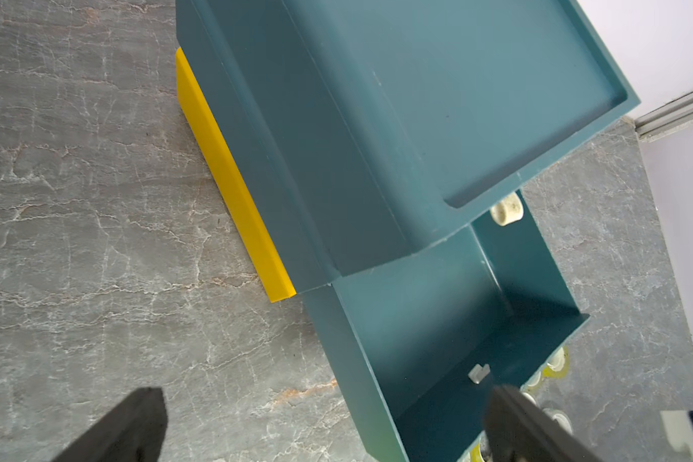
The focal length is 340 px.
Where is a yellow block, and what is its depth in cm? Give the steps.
Location: (228, 174)
Edge pixels: (176, 67), (284, 299)
Size in the image = sqrt((284 - 176)^2 + (299 - 67)^2) = 256 px
Physical size: about 19.8 cm
Depth = focal length * physical size / size in the image = 340 * 19.8 / 256 = 26.3 cm
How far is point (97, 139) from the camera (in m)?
0.297
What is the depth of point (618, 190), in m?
0.580
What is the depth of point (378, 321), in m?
0.258
